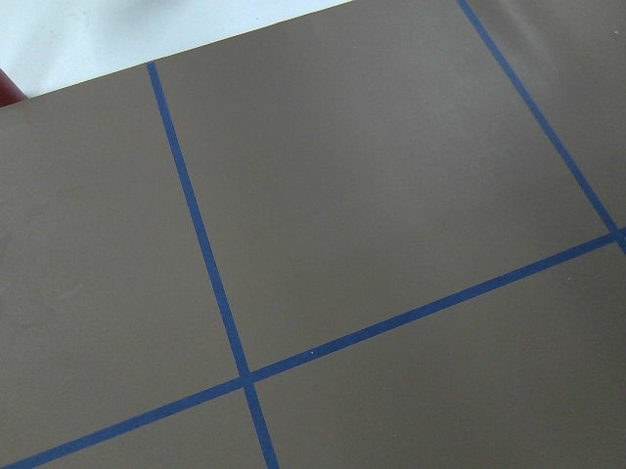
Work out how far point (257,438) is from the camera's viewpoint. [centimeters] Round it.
Depth: 41 cm.
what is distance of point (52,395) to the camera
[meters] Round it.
About 0.43 m.
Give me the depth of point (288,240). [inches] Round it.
I'd say 19 in.
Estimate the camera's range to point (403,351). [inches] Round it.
Somewhere near 17 in.
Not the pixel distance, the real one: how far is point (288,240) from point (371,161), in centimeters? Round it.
~13 cm
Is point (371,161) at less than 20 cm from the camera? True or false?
False
